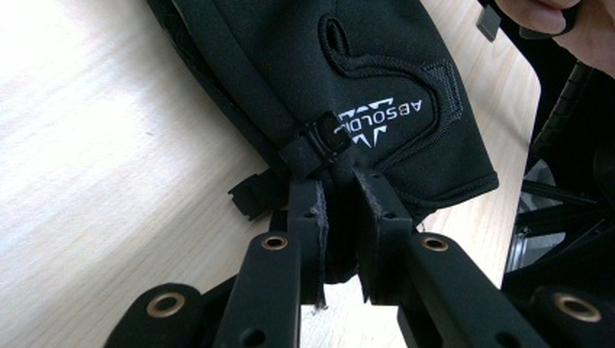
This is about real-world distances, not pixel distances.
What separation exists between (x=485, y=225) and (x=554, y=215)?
134.9 centimetres

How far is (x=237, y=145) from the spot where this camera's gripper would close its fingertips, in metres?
0.046

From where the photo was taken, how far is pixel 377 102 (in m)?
0.108

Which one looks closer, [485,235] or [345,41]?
[345,41]

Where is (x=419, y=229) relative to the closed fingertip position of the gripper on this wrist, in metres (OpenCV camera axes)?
(0.048, 0.021, 0.048)

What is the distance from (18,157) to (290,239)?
0.294ft

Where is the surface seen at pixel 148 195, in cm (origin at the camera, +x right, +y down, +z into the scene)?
(-5.5, 0.7, 10.9)

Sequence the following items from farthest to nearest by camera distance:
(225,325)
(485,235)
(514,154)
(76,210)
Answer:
(514,154) → (485,235) → (76,210) → (225,325)

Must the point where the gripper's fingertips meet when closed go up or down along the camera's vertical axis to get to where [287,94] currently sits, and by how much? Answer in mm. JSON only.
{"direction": "up", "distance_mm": 31}

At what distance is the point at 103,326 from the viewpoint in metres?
0.092

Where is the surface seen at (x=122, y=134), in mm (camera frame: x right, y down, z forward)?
(-66, -14, 111)

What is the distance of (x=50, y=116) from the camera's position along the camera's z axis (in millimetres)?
102

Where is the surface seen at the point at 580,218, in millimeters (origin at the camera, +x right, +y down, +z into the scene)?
(1014, 164, 1160)

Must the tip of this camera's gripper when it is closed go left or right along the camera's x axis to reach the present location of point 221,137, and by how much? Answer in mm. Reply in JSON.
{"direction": "left", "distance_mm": 45}

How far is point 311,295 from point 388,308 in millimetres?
77

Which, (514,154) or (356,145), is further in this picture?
(514,154)

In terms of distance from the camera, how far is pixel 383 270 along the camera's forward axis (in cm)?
7.5

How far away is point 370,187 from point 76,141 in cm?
9.6

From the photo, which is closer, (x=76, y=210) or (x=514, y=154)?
(x=76, y=210)

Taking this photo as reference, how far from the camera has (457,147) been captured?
12.1cm

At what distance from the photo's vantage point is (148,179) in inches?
4.34

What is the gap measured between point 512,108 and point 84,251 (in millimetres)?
298

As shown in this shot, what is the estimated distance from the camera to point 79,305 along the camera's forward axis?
0.091m

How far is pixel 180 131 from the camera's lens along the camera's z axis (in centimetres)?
12.1

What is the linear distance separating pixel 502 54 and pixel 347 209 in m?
0.274

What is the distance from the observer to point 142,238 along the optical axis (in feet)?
0.340

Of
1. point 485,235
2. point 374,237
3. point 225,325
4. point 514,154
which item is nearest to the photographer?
point 225,325
